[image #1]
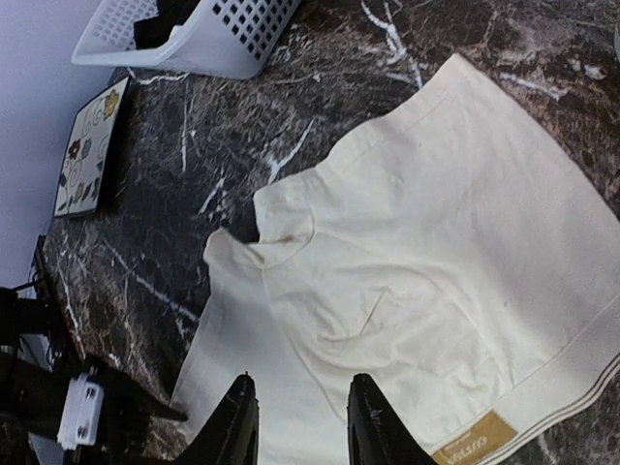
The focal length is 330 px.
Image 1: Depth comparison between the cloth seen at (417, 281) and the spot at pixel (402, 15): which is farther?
Depth comparison of the cloth seen at (417, 281) and the spot at pixel (402, 15): the farther is the spot at pixel (402, 15).

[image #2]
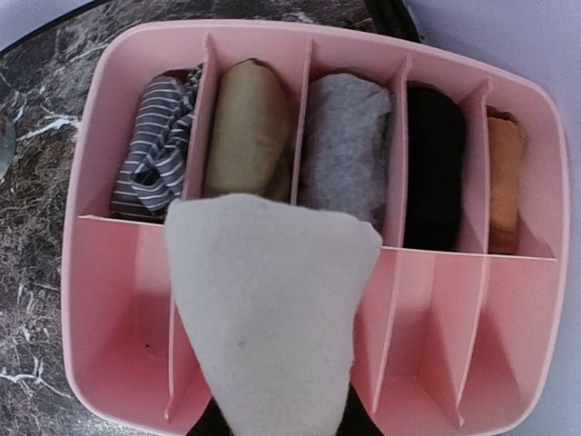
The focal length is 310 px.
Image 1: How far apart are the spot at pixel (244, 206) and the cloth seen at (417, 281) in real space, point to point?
The distance separating the spot at pixel (244, 206) and the cloth seen at (417, 281) is roughly 145 mm.

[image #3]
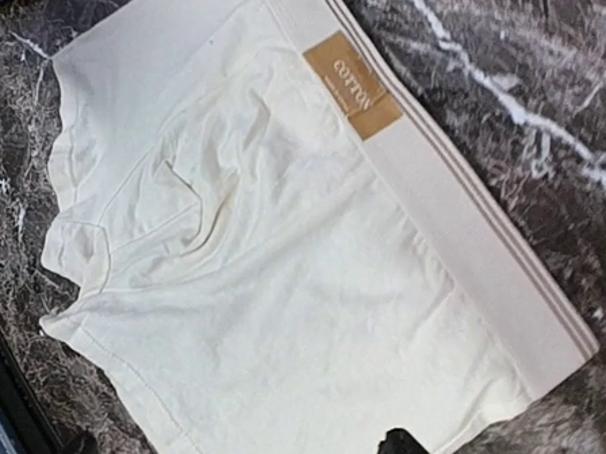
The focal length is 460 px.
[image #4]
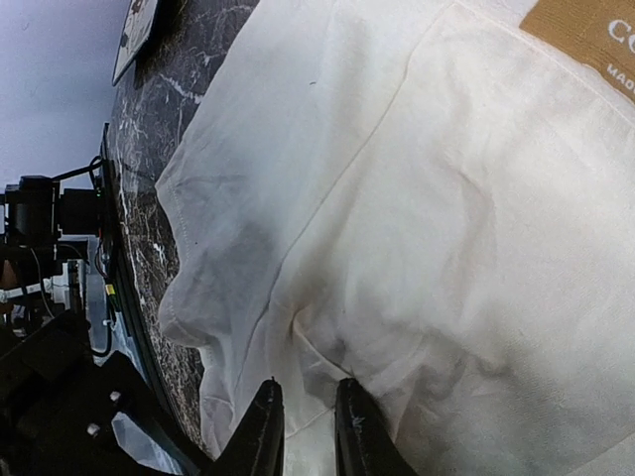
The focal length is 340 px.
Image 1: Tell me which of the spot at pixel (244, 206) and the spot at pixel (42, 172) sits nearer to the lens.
Looking at the spot at pixel (244, 206) and the spot at pixel (42, 172), the camera sits closer to the spot at pixel (244, 206).

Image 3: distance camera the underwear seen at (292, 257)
The depth of the underwear seen at (292, 257) is 217 mm.

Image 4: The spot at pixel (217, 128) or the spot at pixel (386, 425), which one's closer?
The spot at pixel (386, 425) and the spot at pixel (217, 128) differ in depth, and the closer of them is the spot at pixel (386, 425).

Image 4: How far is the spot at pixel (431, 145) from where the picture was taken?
The spot at pixel (431, 145) appears at a camera distance of 75 mm.

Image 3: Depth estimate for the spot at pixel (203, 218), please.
Measured from the camera, the spot at pixel (203, 218) is 235 mm away.

